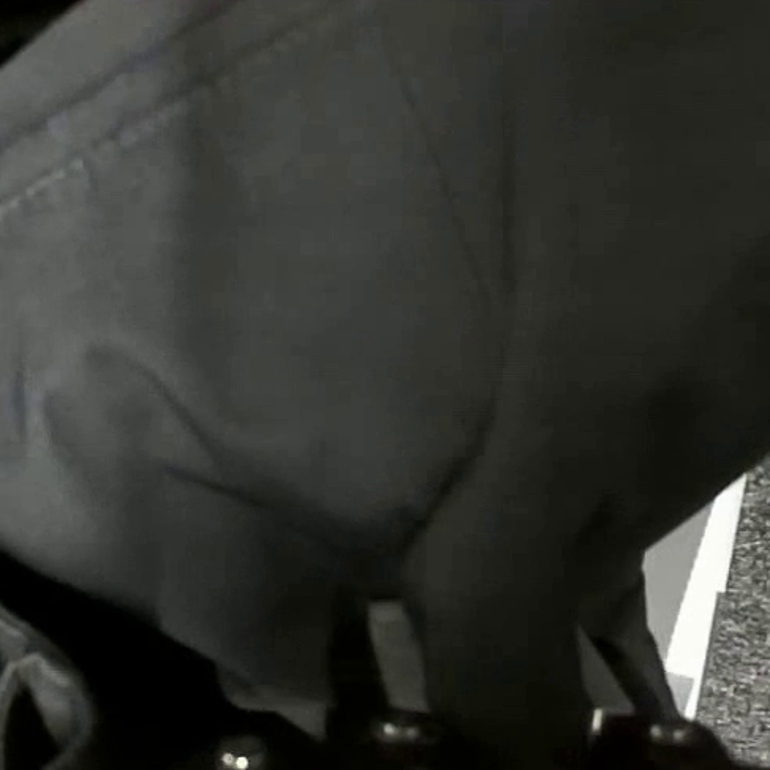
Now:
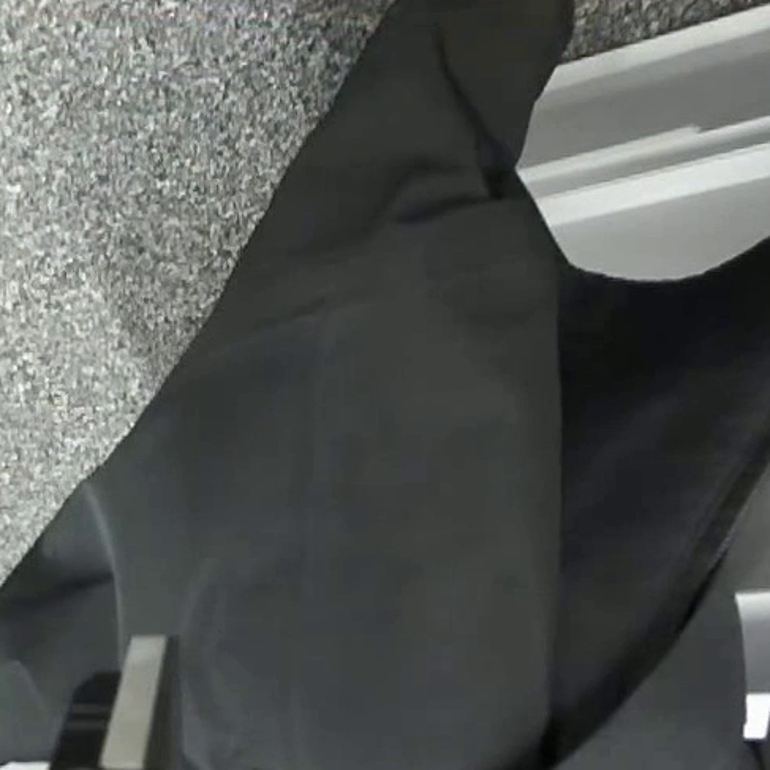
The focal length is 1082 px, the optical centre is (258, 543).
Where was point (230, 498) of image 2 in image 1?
out of view
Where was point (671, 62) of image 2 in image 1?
out of view
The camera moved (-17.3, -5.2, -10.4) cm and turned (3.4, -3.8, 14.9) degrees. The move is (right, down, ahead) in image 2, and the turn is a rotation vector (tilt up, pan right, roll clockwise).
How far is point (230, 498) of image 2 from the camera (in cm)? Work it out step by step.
Same point in image 1: out of view, so can't triangulate
Depth ~ 31.9 cm
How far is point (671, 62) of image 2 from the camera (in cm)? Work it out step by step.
Same point in image 1: out of view, so can't triangulate
Depth ~ 83.4 cm
